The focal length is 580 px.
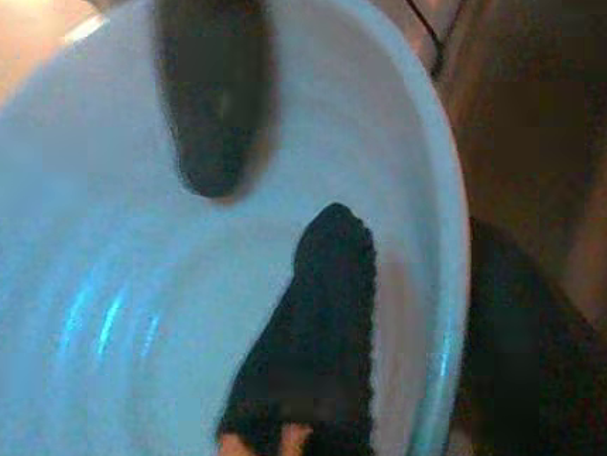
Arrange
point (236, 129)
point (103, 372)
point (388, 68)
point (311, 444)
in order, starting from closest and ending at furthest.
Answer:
point (311, 444)
point (388, 68)
point (236, 129)
point (103, 372)

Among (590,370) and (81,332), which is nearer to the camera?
(590,370)

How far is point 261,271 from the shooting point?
0.151 metres

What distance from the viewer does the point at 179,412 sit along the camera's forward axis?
156mm

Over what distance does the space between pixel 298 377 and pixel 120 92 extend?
0.125 meters

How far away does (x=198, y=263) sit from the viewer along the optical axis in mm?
165

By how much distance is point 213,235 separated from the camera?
0.164 m

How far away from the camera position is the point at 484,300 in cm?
6.9

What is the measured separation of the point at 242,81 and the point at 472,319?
0.091 meters

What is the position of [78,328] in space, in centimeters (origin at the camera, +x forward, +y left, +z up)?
(17.7, 6.6, -2.9)

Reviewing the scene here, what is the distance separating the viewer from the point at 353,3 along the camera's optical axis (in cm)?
10.6

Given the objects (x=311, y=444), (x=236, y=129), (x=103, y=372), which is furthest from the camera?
(x=103, y=372)

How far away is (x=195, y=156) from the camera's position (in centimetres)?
15.4

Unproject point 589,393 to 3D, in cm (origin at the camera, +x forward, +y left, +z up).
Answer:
(6.0, -3.1, -1.8)

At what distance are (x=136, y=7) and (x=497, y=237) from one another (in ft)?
0.389

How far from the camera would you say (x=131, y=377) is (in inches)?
6.62

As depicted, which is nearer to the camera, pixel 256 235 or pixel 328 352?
pixel 328 352

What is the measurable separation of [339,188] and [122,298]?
8.1 centimetres

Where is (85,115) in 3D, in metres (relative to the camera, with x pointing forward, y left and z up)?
(0.168, 0.062, 0.032)

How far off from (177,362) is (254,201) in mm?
49

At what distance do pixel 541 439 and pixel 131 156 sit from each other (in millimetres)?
143

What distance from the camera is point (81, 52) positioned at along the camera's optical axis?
0.161 meters

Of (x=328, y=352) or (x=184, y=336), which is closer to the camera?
(x=328, y=352)
